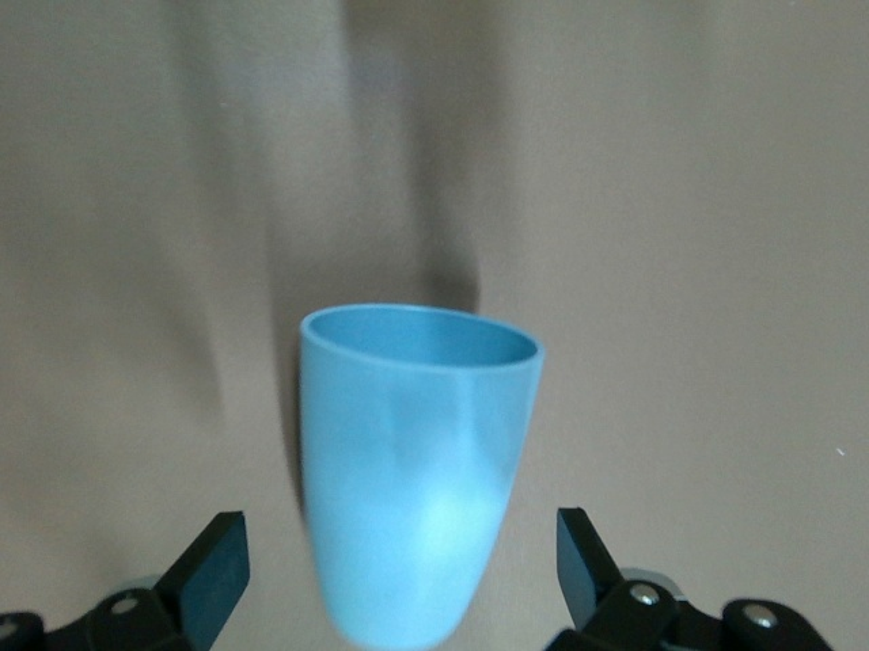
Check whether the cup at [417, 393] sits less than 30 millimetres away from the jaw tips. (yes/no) no
